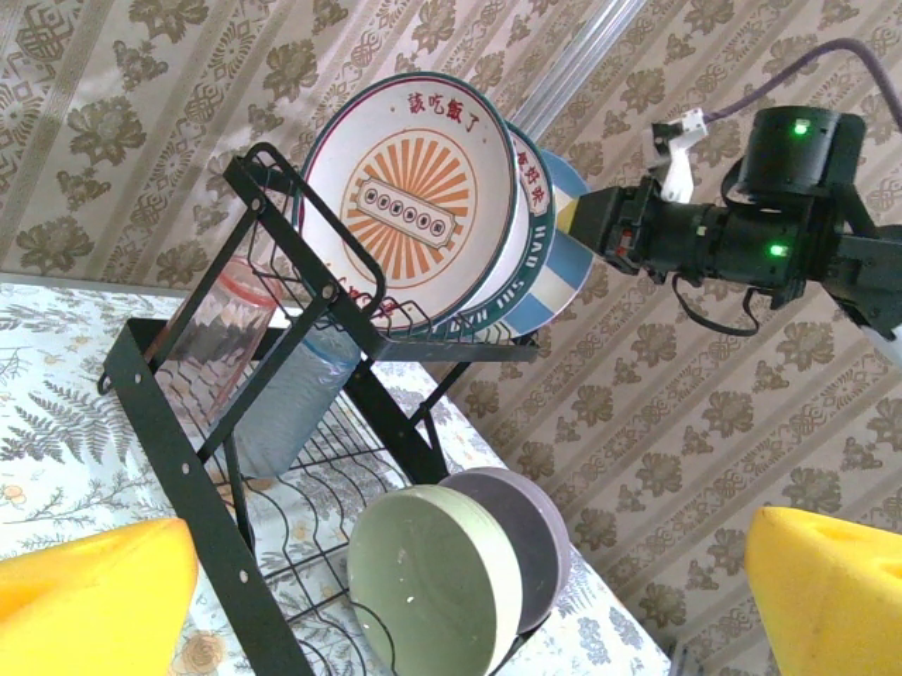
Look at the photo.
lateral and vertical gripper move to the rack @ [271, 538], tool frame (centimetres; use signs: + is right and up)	[-16.6, -29.7]
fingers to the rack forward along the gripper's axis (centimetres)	28.7
